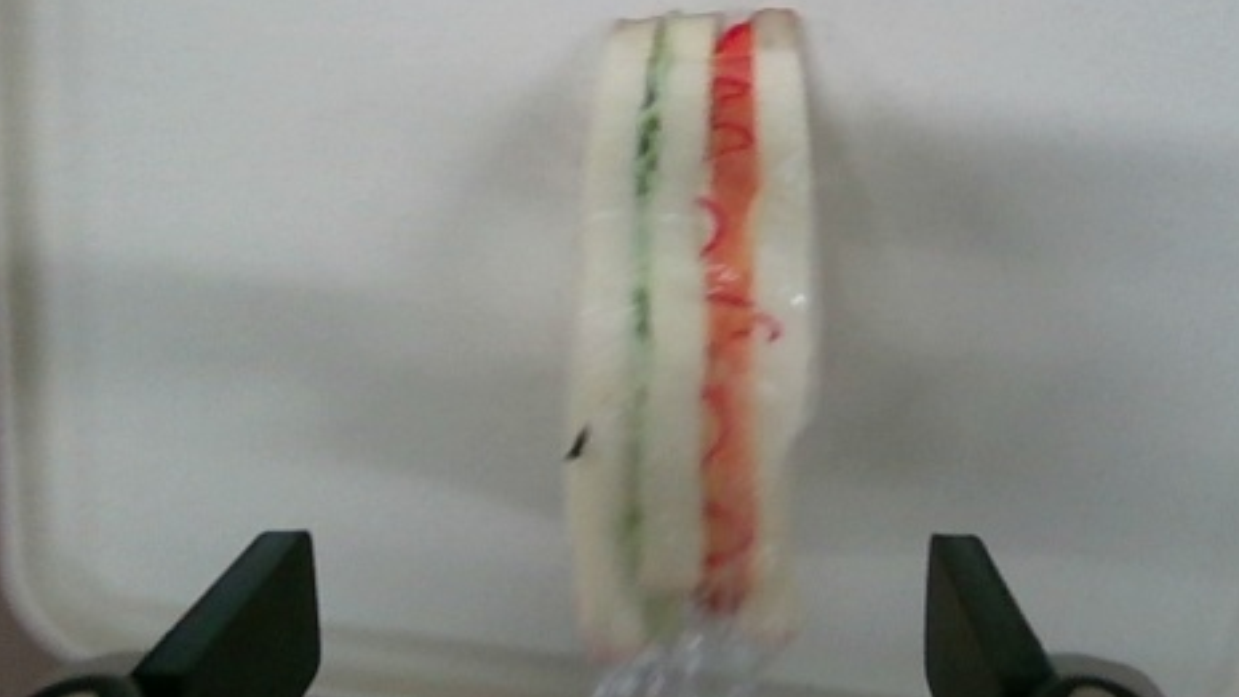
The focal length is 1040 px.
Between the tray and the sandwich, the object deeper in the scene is the tray.
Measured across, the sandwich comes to 52 millimetres.
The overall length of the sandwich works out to 148 millimetres.
